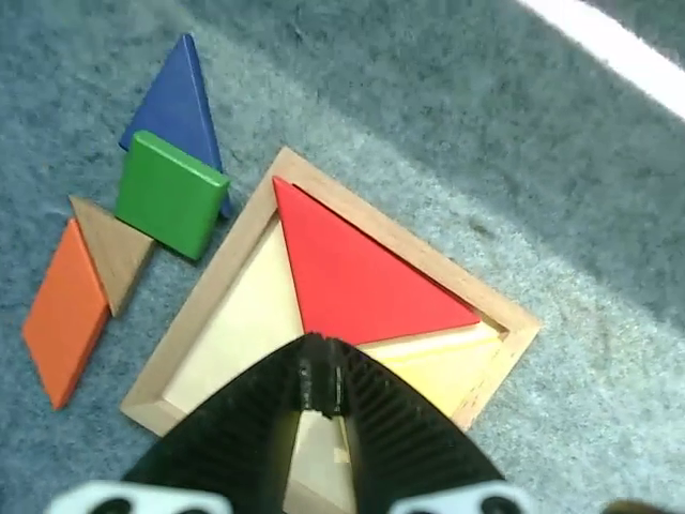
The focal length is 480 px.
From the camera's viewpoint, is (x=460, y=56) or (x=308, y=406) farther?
(x=460, y=56)

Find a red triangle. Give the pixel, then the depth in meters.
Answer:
(359, 281), 0.184 meters

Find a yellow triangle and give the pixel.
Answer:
(441, 369)

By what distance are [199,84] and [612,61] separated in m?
0.155

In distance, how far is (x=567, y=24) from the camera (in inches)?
7.15

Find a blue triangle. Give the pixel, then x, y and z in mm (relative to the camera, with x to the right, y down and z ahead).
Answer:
[177, 99], at (-64, -57, 175)

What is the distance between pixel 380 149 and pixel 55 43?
128 millimetres

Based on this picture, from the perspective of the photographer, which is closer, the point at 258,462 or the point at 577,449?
the point at 258,462

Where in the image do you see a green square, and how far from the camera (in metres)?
(172, 193), 0.172 metres

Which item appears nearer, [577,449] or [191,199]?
[191,199]

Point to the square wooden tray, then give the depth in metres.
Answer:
[212, 287], 0.185 metres

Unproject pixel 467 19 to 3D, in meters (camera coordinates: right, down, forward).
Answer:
(0.042, -0.089, 0.181)

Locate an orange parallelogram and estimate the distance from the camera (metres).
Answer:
(67,311), 0.184 metres

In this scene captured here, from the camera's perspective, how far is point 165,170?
0.168m

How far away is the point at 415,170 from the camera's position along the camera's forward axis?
7.42 inches

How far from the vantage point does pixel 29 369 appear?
19.6 centimetres

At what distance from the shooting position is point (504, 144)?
18.7 cm

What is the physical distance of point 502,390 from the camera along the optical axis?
0.656 feet

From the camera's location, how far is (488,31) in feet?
0.596

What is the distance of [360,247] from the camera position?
18.3 cm

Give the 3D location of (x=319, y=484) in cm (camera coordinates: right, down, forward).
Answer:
(-1.5, 9.3, 19.8)

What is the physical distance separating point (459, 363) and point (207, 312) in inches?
3.97
